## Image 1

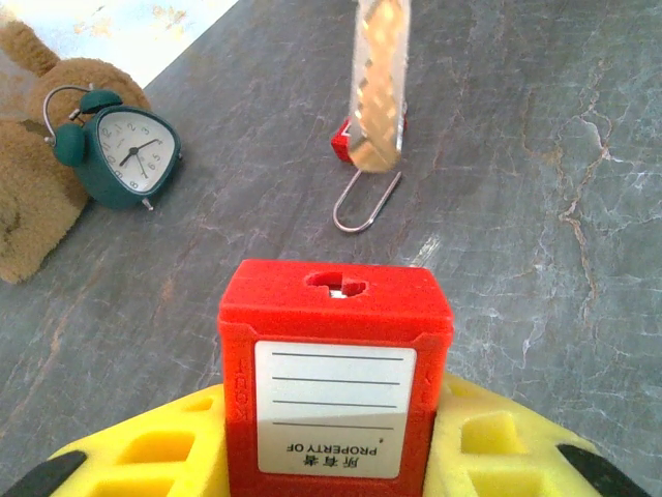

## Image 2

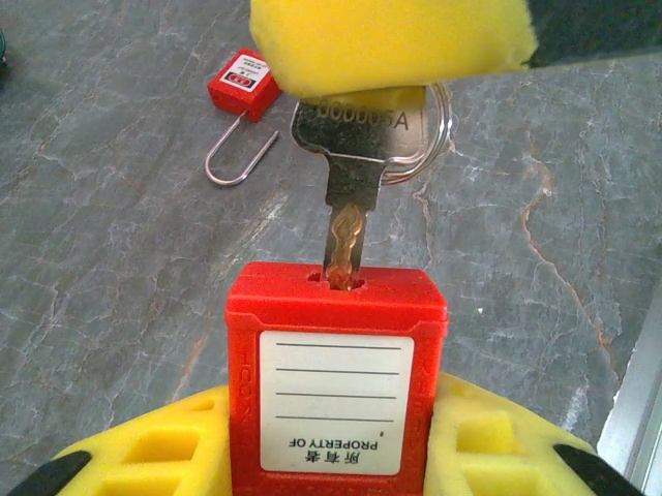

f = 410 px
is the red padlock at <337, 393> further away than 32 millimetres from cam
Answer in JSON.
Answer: {"answer": true}
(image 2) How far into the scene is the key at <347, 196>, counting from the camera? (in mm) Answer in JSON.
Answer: {"answer_mm": 73}
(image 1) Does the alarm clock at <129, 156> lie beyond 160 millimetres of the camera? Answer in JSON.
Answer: {"answer": true}
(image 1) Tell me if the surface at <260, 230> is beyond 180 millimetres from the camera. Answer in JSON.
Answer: {"answer": true}
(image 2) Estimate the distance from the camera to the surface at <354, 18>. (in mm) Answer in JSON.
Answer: {"answer_mm": 52}
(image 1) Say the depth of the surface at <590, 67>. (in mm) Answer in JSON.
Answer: {"answer_mm": 272}
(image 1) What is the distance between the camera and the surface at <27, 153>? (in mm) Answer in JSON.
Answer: {"answer_mm": 372}
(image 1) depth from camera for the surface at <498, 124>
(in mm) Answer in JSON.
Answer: {"answer_mm": 276}
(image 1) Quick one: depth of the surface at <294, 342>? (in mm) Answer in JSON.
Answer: {"answer_mm": 68}
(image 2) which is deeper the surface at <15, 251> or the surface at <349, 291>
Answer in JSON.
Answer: {"answer": "surface at <15, 251>"}
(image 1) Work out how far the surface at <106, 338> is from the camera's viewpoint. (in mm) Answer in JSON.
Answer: {"answer_mm": 315}
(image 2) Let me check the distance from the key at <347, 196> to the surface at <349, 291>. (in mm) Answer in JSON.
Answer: {"answer_mm": 17}
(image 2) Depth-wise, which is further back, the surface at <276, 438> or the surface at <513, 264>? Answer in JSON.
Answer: {"answer": "surface at <513, 264>"}
